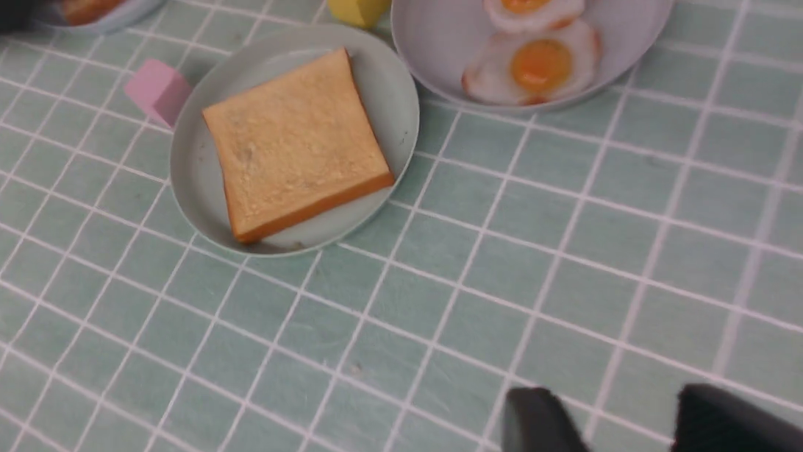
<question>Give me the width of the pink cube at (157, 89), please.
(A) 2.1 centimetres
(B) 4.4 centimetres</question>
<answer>B</answer>
